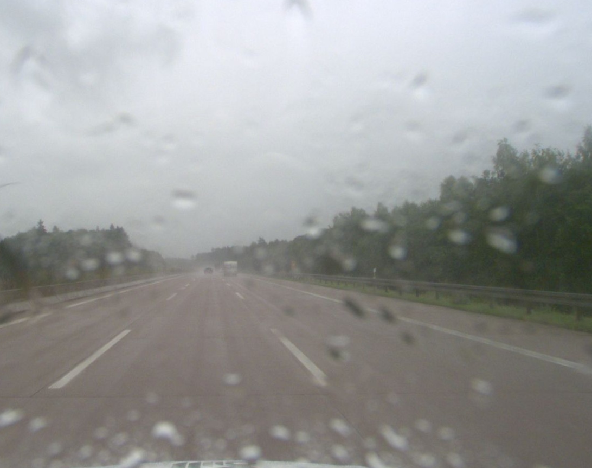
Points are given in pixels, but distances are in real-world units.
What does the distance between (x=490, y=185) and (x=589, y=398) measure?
2074 inches

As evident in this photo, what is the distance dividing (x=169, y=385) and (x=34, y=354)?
3.60 meters

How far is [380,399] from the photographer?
5926mm

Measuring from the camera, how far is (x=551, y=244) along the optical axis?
42.5 m

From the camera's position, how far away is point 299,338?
420 inches

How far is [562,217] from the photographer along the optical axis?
4449cm

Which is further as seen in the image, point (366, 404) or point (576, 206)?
point (576, 206)

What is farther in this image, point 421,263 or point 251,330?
point 421,263

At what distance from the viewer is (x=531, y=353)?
9375mm

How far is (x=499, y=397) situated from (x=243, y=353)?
13.5ft

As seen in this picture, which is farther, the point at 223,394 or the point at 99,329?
the point at 99,329

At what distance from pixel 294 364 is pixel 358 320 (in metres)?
6.67

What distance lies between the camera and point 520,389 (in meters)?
6.70

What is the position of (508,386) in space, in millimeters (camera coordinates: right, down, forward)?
(2469, 1840, 6828)

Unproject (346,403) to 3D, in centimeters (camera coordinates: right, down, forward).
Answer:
(48, 183, 579)

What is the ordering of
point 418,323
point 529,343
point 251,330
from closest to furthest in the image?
point 529,343
point 251,330
point 418,323

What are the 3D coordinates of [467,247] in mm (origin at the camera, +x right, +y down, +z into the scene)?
(15853, 1474, 55002)

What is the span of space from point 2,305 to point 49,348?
7.99 meters

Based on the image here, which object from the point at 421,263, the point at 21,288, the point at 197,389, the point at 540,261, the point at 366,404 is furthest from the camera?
the point at 421,263

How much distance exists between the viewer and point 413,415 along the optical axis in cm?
555

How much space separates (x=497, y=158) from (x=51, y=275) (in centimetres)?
4596

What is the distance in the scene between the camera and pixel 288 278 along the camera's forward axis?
60.5m

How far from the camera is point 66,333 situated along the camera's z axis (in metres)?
11.5
